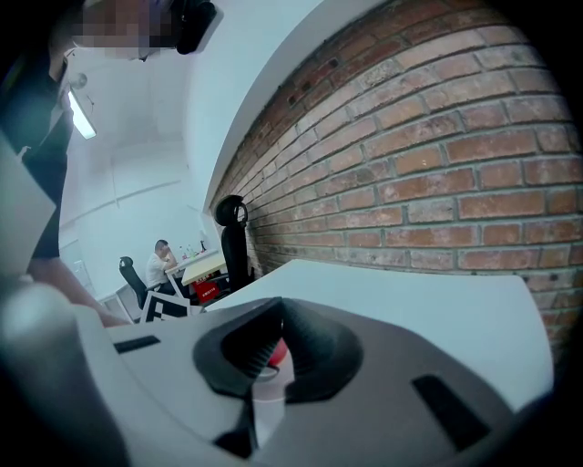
Prompt: What's the distance from my viewpoint to the spot at x=194, y=242? Measure in centimetres. A rough figure will do. Answer in JSON.
Response: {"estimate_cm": 198}

Prompt: What's the distance from my viewpoint to the spot at x=170, y=212? Measure in centimetres. A rough figure will do. Answer in JSON.
Response: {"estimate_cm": 181}

Prompt: What's the distance from my viewpoint to the spot at x=197, y=194? Measure in centimetres. A rough figure will do. Answer in JSON.
Response: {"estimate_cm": 183}

Prompt: What's the distance from my viewpoint to the spot at x=332, y=276? Measure in centimetres. A rough figure will do. Answer in JSON.
Response: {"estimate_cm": 42}

Prompt: What's the distance from my viewpoint to the spot at x=304, y=205? Measure in centimetres. A rough figure will do. Answer in JSON.
Response: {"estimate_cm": 52}

